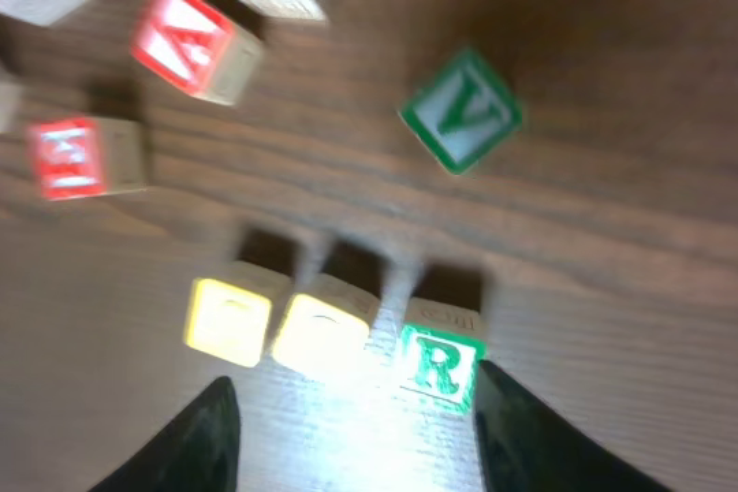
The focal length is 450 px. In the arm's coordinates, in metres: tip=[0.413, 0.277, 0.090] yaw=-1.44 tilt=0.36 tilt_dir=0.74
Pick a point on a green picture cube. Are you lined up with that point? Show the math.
Green picture cube: pixel (443, 347)
Going straight down, the gripper lands at: (392, 297)
Offset right in the picture ≈ 0.022 m
Offset up in the picture ≈ -0.010 m
Picture right, in the arm's axes = (cos(yaw), sin(yaw)) = (cos(-1.44), sin(-1.44)) = (0.130, -0.991)
Picture up, in the arm's axes = (-sin(yaw), cos(yaw)) = (0.991, 0.130)
Move = offset right * picture right + offset up * picture up = 0.022 * (0.130, -0.991) + (-0.010) * (0.991, 0.130) = (-0.007, -0.023) m
New position = tip + move = (0.413, 0.277) + (-0.007, -0.023) = (0.406, 0.254) m
Distance to move = sqrt((-0.007)^2 + (-0.023)^2) = 0.024 m
Lined up (within 0.02 m)? 0.024 >= 0.02, so no
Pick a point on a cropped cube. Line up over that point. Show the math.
Cropped cube: pixel (88, 149)
Going straight down, the gripper lands at: (392, 297)
Offset right in the picture ≈ -0.115 m
Offset up in the picture ≈ 0.061 m
Picture right, in the arm's axes = (cos(yaw), sin(yaw)) = (cos(-1.44), sin(-1.44)) = (0.130, -0.991)
Picture up, in the arm's axes = (-sin(yaw), cos(yaw)) = (0.991, 0.130)
Move = offset right * picture right + offset up * picture up = -0.115 * (0.130, -0.991) + 0.061 * (0.991, 0.130) = (0.046, 0.122) m
New position = tip + move = (0.413, 0.277) + (0.046, 0.122) = (0.459, 0.399) m
Distance to move = sqrt(0.046^2 + 0.122^2) = 0.130 m
Lined up to begin with (within 0.02 m)? 0.130 >= 0.02, so no
